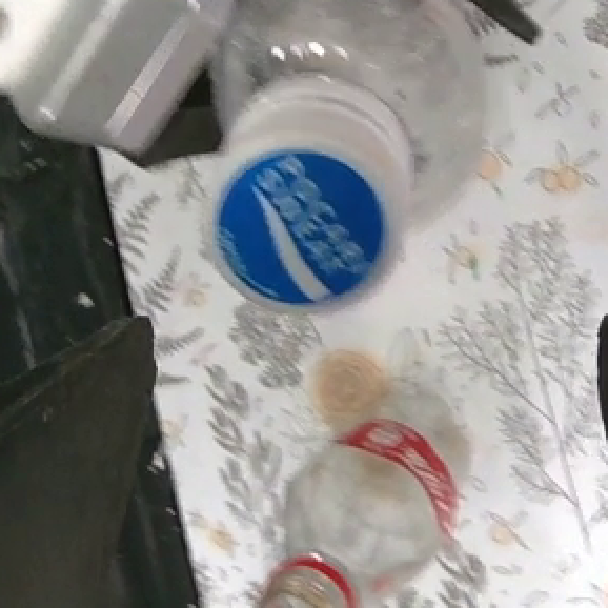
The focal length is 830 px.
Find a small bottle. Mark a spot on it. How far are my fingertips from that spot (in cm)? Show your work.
Where the fingertips would meet: at (373, 336), depth ≈ 14.9 cm
Small bottle: at (369, 510), depth ≈ 28.3 cm
Forward = object depth - fingertip depth = 28.3 - 14.9 = 13.4 cm
Right of the fingertips ≈ -0.3 cm
Down from the fingertips ≈ 7.7 cm
Distance = sqrt(forward^2 + right^2 + down^2) = sqrt(13.4^2 + (-0.3)^2 + 7.7^2) = 15.5 cm
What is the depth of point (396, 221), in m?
0.120
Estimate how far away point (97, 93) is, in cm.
14.9
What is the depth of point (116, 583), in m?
0.457
